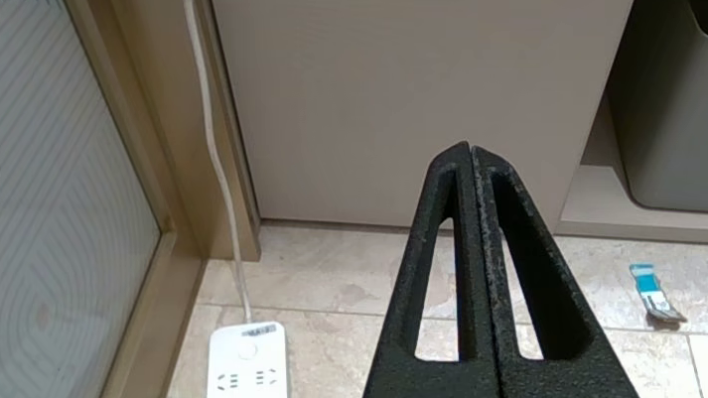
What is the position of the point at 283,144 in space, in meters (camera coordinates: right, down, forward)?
(-0.084, -0.066, 0.799)

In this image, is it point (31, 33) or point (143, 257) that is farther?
point (143, 257)

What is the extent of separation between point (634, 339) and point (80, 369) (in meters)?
0.635

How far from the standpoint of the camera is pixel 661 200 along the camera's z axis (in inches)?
34.00

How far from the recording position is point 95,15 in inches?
22.32

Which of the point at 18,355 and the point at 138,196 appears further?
the point at 138,196

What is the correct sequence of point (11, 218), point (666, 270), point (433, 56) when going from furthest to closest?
point (666, 270)
point (433, 56)
point (11, 218)

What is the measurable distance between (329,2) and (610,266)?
0.530 m

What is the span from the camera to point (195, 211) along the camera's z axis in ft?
2.730

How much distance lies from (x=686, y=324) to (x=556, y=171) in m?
0.273

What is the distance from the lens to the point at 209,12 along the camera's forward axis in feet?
2.139

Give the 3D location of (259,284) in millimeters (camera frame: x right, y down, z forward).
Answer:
(-124, 113, 882)

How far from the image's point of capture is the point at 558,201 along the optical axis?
32.60 inches

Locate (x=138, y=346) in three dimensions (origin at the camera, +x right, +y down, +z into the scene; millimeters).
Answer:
(-228, 157, 715)

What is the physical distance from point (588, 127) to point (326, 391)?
437 millimetres

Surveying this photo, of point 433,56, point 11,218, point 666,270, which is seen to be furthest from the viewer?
point 666,270

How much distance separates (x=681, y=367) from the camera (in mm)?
777

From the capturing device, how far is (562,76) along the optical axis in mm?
672

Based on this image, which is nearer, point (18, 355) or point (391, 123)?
point (18, 355)

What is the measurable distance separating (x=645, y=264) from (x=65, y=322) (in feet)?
2.347

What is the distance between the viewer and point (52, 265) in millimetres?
566

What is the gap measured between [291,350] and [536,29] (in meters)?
0.479

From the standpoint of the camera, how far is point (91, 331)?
2.119ft
